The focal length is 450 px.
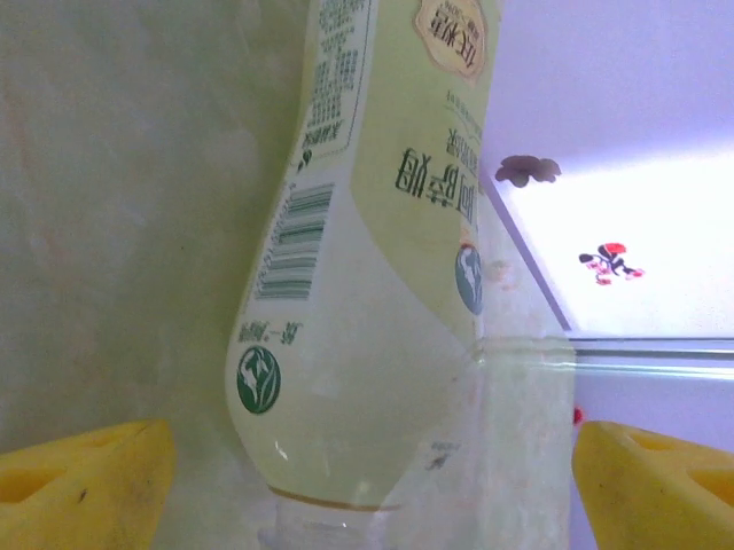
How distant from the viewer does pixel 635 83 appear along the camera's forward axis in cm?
23.6

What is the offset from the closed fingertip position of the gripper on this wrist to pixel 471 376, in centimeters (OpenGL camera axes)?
(2.3, 0.7, -0.8)

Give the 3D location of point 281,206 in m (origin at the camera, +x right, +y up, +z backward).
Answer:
(-0.021, 0.017, -0.111)

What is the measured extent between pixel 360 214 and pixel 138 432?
60 mm

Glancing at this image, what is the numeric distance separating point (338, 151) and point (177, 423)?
7.6 cm

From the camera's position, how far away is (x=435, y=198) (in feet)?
0.339

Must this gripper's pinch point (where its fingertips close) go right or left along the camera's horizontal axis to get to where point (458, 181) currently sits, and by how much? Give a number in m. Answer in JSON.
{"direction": "right", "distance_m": 0.021}

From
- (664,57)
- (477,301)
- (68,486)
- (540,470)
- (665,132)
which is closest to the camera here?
(68,486)

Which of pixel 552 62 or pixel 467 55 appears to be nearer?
pixel 467 55

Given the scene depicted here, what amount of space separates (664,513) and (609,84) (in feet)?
0.780

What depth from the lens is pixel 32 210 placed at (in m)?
0.088

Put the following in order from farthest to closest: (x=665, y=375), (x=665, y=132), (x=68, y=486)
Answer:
(x=665, y=375) → (x=665, y=132) → (x=68, y=486)

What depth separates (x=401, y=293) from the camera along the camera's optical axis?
0.092 meters

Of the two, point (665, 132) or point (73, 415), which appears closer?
point (73, 415)

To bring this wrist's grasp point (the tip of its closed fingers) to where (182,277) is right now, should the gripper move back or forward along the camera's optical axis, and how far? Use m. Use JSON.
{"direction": "forward", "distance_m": 0.018}

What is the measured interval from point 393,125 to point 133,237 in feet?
0.216

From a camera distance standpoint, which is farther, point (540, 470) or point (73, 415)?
point (540, 470)

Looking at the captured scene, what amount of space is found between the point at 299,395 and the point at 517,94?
234 millimetres

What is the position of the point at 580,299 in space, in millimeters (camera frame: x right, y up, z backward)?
(214, -25, -448)

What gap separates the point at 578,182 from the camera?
30.9 centimetres

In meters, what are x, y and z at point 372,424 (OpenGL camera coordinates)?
(0.001, -0.029, -0.087)

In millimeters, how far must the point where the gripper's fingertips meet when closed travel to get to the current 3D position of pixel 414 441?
10

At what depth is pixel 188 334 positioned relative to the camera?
0.373 ft

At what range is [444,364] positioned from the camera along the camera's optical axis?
95mm

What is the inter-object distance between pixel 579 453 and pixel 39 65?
0.135 m

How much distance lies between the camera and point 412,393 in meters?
0.090

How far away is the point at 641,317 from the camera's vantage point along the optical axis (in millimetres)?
456
